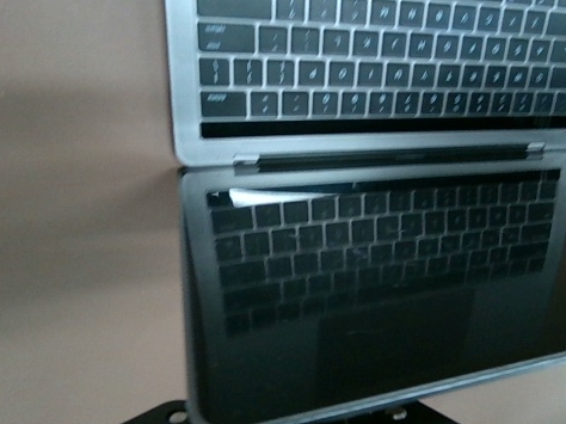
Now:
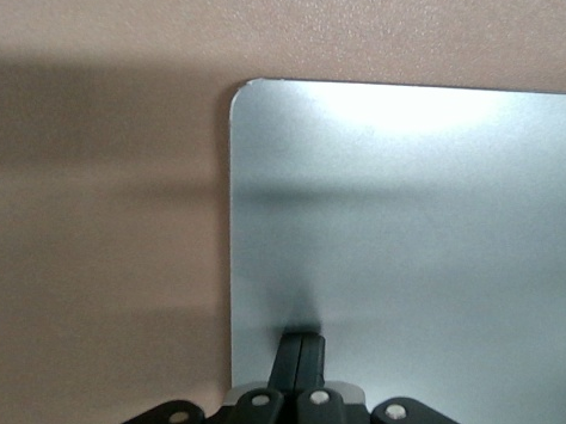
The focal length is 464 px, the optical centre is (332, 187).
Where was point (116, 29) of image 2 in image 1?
out of view
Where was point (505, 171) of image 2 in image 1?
out of view
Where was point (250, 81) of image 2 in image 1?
out of view
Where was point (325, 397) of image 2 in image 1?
on the gripper
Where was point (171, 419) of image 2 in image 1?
on the gripper
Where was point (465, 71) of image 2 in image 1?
out of view
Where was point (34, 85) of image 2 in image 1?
out of view
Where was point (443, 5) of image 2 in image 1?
out of view
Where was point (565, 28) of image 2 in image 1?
out of view
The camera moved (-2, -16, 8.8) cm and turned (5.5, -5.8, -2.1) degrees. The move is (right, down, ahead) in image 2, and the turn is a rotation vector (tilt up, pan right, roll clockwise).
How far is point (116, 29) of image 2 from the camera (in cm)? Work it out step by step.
In image 1: out of view, so can't triangulate
Depth ≈ 12.8 cm
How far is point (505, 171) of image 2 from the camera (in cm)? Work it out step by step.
In image 1: out of view, so can't triangulate
Depth ≈ 16.3 cm
